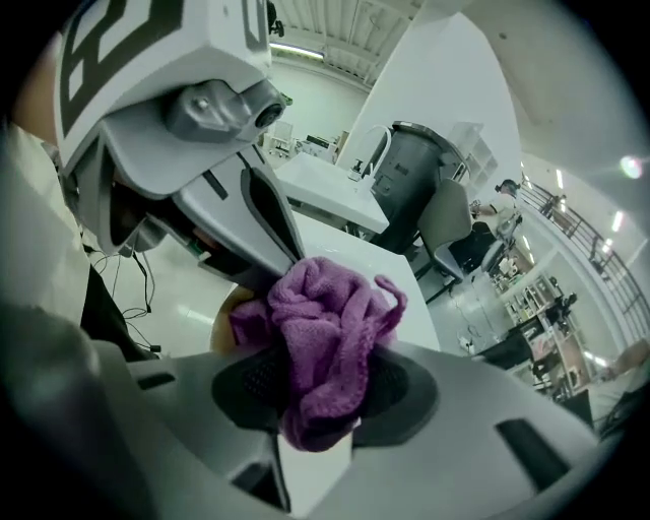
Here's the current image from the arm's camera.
the point at 400,183 depth beyond the point at 244,346 = 815 millimetres
the point at 255,163 z-depth = 82 millimetres
distance from camera to the point at 366,301 = 86 millimetres
range to the point at 416,299 = 324 millimetres
